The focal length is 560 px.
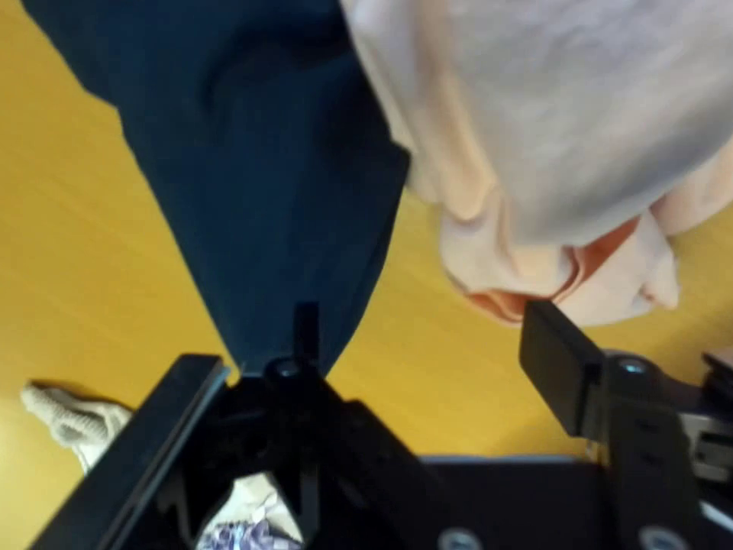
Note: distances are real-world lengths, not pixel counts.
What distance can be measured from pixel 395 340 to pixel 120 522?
275mm

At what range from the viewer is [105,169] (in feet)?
1.064

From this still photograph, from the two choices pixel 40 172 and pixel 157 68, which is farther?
pixel 40 172

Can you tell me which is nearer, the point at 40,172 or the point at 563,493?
the point at 563,493

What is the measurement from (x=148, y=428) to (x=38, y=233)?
0.339 meters

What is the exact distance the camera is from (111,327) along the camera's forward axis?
415mm

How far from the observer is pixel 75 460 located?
56.5 cm

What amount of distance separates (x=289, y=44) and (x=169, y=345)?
256 millimetres

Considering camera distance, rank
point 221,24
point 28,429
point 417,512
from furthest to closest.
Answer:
point 28,429 > point 221,24 > point 417,512

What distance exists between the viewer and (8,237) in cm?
38.5

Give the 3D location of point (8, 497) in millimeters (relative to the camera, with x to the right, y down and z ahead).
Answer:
(-452, 282, 681)

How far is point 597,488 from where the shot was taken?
90mm

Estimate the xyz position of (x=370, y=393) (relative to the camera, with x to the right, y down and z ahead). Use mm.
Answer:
(2, 81, 382)

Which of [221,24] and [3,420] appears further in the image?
[3,420]

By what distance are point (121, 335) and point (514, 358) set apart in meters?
0.287

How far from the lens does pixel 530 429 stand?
0.361 metres

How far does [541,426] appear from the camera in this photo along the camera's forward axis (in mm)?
358

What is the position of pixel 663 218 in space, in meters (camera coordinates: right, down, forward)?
(0.126, -0.024, 0.247)

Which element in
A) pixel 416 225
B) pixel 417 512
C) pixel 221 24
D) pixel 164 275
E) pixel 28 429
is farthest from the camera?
pixel 28 429

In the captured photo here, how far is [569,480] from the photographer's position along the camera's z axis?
9.2 centimetres

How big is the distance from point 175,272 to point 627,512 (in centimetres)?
32.8

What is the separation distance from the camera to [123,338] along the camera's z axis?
0.419 m

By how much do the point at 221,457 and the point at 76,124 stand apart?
27.1 centimetres
